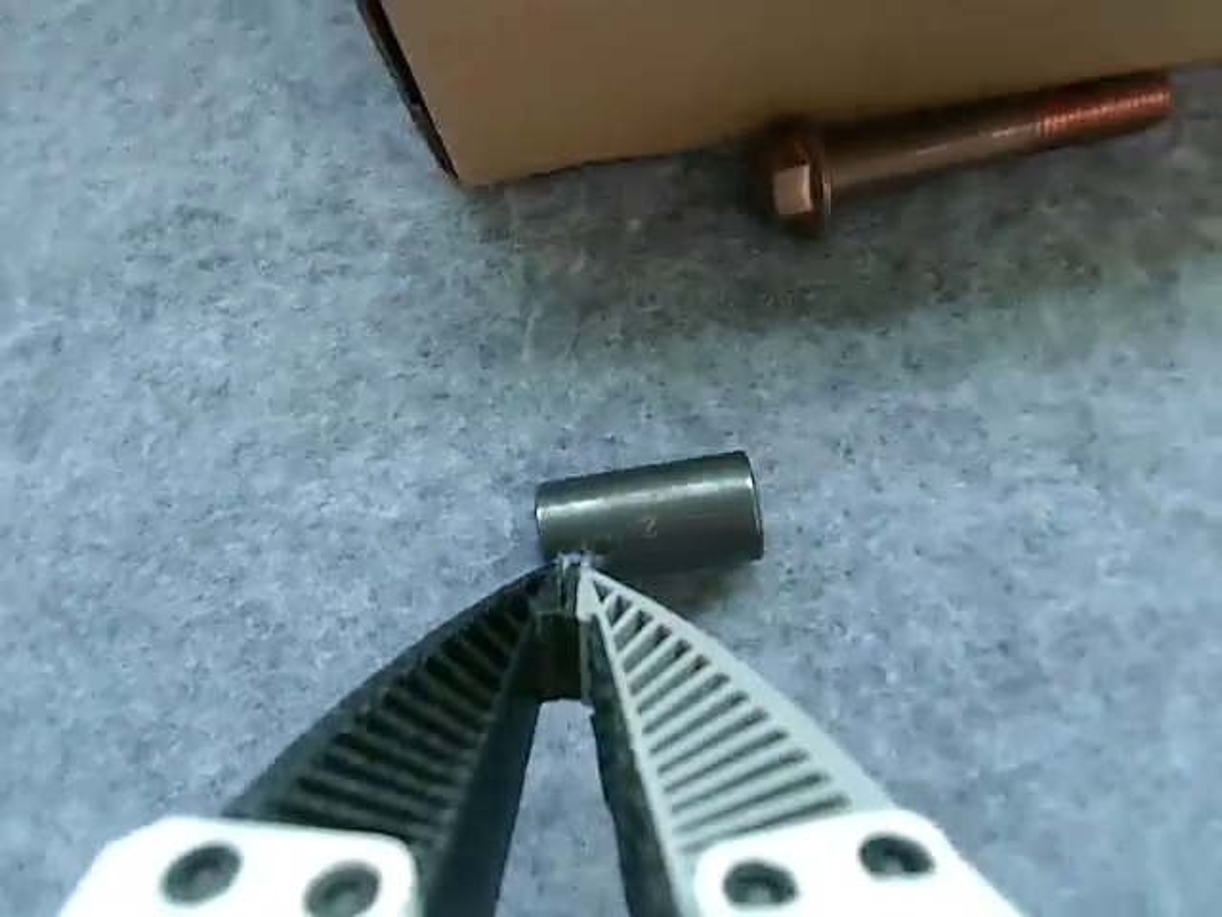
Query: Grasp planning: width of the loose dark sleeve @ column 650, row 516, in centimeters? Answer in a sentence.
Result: The loose dark sleeve @ column 650, row 516 is roughly 1.6 cm across.
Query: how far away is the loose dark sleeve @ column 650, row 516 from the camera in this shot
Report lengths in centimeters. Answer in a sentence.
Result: Seen from the camera, the loose dark sleeve @ column 650, row 516 lies at a depth of 13.1 cm.
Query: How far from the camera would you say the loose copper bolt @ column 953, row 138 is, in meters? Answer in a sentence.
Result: In camera coordinates, the loose copper bolt @ column 953, row 138 has a depth of 0.149 m.
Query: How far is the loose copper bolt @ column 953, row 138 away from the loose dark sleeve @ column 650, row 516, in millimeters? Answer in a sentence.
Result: The real-world distance between the loose copper bolt @ column 953, row 138 and the loose dark sleeve @ column 650, row 516 is approximately 85 mm.
